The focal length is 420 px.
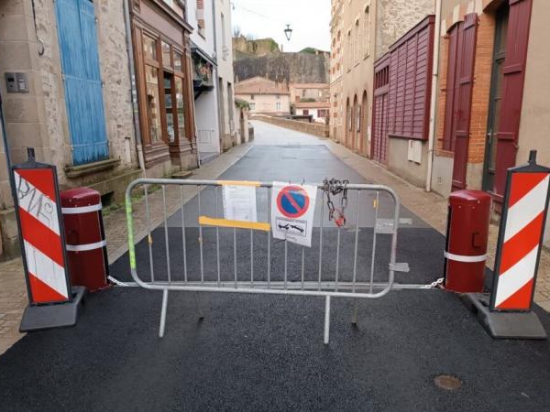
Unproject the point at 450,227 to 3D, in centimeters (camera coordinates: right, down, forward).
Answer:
(169, 21, 403)

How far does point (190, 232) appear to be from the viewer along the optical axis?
267 inches

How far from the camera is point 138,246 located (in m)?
5.96

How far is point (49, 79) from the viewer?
20.8ft

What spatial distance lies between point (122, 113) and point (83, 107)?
1.81 meters

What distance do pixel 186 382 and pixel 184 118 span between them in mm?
12805

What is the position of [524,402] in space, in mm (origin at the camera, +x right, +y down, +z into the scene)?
(1578, 1242, 2635)

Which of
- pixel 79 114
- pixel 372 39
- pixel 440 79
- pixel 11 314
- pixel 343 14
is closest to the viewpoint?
pixel 11 314

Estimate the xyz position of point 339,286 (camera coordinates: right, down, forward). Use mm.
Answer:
(670, 830, 4355)

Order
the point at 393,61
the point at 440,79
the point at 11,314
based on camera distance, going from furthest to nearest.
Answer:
the point at 393,61, the point at 440,79, the point at 11,314

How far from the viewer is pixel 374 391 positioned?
9.04ft

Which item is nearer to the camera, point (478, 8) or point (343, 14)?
point (478, 8)

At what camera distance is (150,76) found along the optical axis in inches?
450

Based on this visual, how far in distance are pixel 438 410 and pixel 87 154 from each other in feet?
22.9

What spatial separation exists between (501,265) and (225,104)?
21.8m

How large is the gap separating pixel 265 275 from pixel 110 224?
3.53 meters

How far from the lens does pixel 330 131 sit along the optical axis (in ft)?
114

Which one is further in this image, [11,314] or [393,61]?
[393,61]

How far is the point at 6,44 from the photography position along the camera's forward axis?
570 centimetres

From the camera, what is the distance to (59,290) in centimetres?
368

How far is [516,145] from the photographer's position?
626 centimetres

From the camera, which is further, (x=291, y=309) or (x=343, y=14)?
(x=343, y=14)

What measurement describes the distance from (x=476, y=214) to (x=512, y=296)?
809 millimetres
